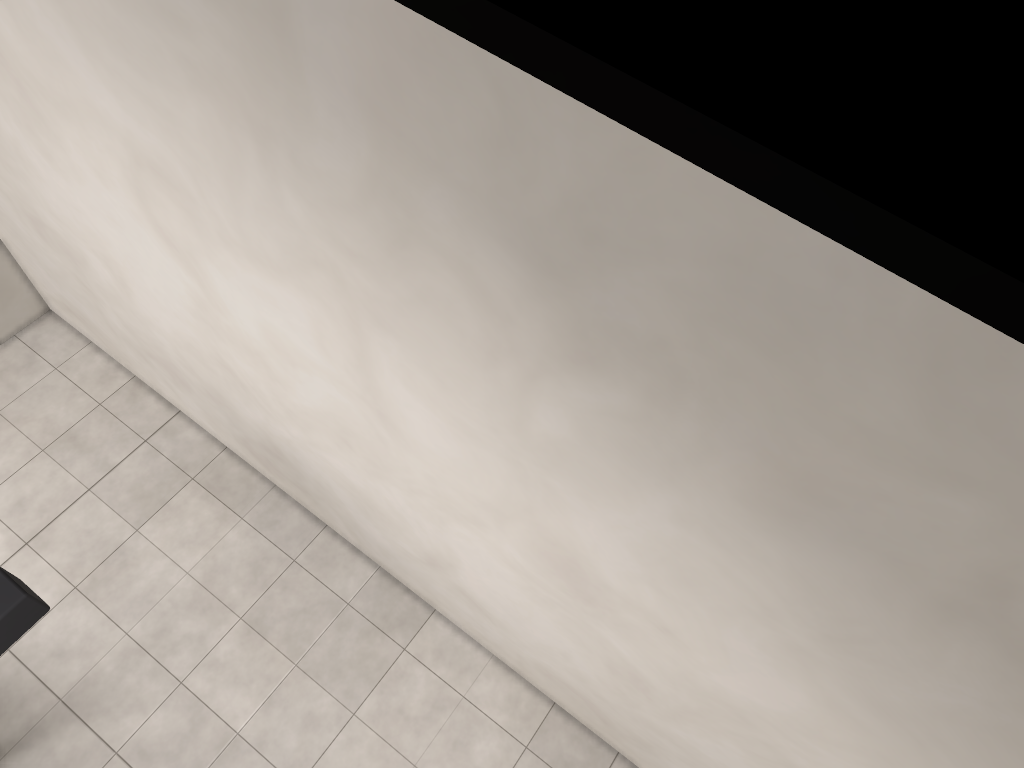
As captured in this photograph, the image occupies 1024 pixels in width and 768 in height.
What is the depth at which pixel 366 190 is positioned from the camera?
48.21 inches

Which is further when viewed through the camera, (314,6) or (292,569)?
(292,569)

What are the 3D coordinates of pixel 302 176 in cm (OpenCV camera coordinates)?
(-37.0, -36.6, 131.7)

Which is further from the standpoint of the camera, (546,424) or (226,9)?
(546,424)

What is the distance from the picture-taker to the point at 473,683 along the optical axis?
2955 mm

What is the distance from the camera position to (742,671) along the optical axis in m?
1.649

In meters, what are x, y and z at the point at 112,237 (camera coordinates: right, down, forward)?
(-1.197, -0.439, 2.236)

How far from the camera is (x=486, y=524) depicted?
199.5 centimetres

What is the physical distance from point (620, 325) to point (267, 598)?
2.480 metres

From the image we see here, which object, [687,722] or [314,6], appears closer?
[314,6]

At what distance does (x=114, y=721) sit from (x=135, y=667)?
192 millimetres

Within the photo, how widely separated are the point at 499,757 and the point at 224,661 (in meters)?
1.126

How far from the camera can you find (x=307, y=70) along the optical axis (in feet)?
3.602

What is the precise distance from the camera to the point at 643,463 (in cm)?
129.3

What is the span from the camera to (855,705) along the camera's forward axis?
4.719 feet

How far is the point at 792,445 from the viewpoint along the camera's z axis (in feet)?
3.357

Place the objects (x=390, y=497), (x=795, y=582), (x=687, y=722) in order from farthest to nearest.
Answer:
(x=390, y=497) > (x=687, y=722) > (x=795, y=582)

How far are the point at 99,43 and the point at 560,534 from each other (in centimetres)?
138.5

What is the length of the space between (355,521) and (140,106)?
1750 mm

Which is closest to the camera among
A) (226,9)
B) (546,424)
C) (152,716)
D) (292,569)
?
(226,9)

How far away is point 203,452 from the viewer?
334.2cm

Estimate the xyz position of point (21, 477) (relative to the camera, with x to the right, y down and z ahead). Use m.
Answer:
(-2.104, 0.401, 3.201)

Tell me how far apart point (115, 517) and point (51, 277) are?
104.5cm
